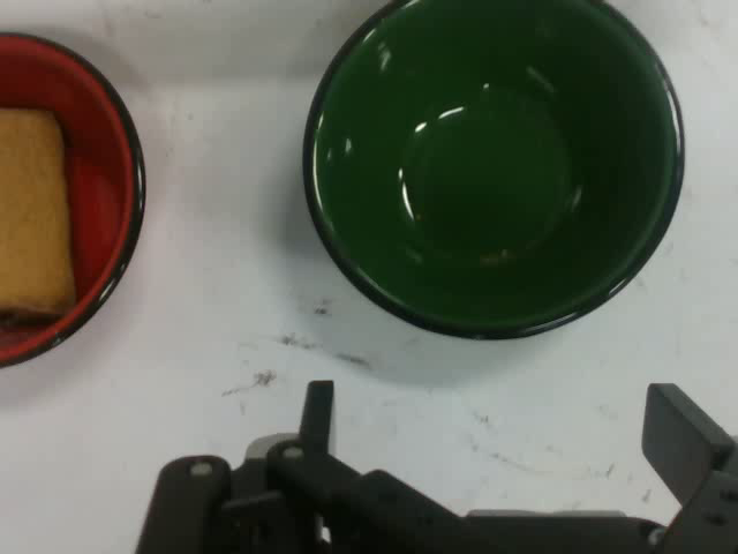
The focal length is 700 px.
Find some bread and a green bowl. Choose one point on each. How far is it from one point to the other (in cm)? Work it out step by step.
Bread: pixel (29, 208), depth ≈ 34.9 cm
Green bowl: pixel (496, 162), depth ≈ 34.8 cm
Difference across the image ≈ 23.3 cm
Depth difference = 34.9 - 34.8 = 0.1 cm
Distance = √(difference across the image² + depth difference²) = √(23.3² + 0.1²) = 23.3 cm
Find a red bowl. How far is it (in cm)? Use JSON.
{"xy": [107, 208], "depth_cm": 36.6}
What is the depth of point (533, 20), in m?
0.307
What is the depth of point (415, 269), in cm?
33.1
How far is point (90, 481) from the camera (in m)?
0.373
